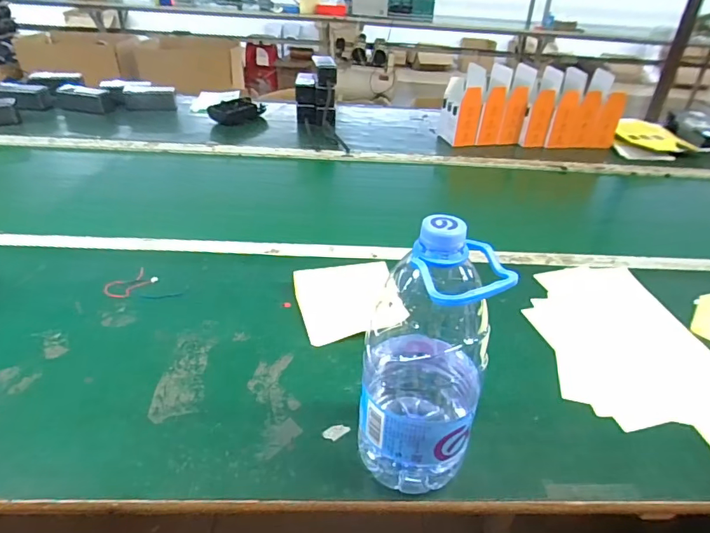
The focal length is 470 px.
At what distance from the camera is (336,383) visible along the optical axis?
0.53m

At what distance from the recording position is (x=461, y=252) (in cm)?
32.5

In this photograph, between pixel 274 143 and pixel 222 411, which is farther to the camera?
pixel 274 143

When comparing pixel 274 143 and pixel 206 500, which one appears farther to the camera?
pixel 274 143

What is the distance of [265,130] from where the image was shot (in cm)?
136.5

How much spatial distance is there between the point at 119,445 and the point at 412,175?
3.561 feet

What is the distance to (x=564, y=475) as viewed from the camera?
448 mm

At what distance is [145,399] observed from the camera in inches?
19.79

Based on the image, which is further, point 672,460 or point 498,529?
point 498,529

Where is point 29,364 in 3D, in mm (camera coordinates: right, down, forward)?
(-367, 110, 542)

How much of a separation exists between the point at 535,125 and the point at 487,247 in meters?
0.99

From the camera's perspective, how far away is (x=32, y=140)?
1.14 metres

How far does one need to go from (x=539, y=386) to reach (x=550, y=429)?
5.6 centimetres

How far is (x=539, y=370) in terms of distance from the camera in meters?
0.55

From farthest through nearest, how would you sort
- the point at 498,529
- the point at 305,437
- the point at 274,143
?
1. the point at 274,143
2. the point at 498,529
3. the point at 305,437

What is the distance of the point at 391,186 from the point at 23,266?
3.100ft

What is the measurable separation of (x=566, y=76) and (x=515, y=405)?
0.97 m

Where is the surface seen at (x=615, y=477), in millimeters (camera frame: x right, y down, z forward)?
(252, 204, 441)

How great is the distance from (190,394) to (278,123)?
1.01 m

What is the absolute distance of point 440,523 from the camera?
3.923ft

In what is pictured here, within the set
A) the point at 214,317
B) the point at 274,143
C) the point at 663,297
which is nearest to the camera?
the point at 214,317

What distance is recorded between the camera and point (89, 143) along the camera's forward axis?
3.683 feet

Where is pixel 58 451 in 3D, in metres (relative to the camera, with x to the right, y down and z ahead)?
(-0.283, 0.177, 0.457)
